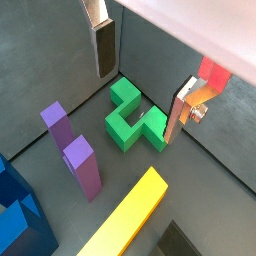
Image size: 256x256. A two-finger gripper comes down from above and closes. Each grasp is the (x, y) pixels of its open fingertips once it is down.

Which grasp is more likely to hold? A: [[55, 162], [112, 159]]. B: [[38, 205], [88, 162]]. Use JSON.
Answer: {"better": "A", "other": "finger_hits_object"}

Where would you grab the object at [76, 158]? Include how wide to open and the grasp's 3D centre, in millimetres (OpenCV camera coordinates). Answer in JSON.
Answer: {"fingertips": [[67, 180], [97, 151]], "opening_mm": 53, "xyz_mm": [-62, 41, 233]}

